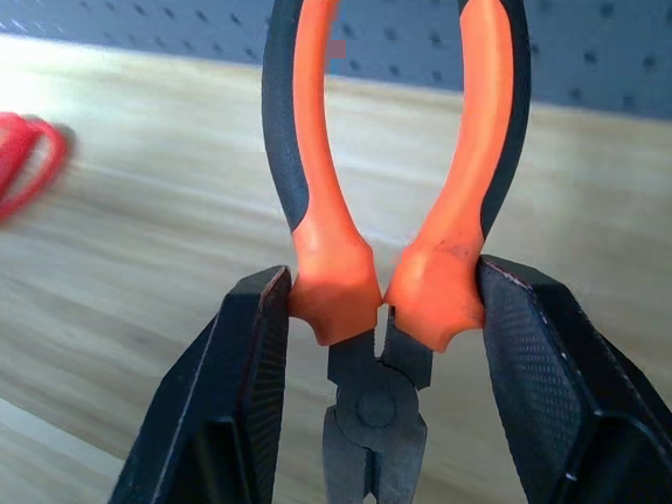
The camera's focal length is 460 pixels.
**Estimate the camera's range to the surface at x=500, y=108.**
3.5 inches.

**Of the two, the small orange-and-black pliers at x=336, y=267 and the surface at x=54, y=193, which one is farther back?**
The surface at x=54, y=193.

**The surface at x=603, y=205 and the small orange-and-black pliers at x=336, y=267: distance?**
7.1 inches.

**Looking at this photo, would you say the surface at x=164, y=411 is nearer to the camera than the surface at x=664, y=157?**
Yes.

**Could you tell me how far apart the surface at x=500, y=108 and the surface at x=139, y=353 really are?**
8.3 inches.

